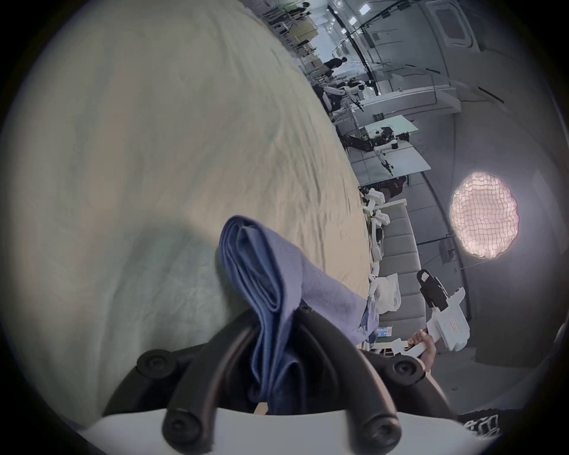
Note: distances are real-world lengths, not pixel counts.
[request] Quick check: how far is the point at <349, 96> from the point at <166, 184>?
[reply] approximately 421.2 cm
[request] Find the depth of the point at <199, 268>.
[reply] approximately 10.4 cm
[request] what depth is the point at <166, 184> at
[reply] approximately 9.2 cm
[request] Checking: how far is the point at <349, 96> from my camera right now?
[reply] approximately 278.0 cm
[request] Work out which of the point at <360, 215> and the point at <372, 185> is closer to the camera.
[reply] the point at <360, 215>
[request] So how far is the point at <395, 306> from the point at <360, 215>?
[reply] approximately 64.1 cm
[request] Am I right that the point at <395, 306> is closer to the camera than the point at <417, 169>, or not?
[reply] yes
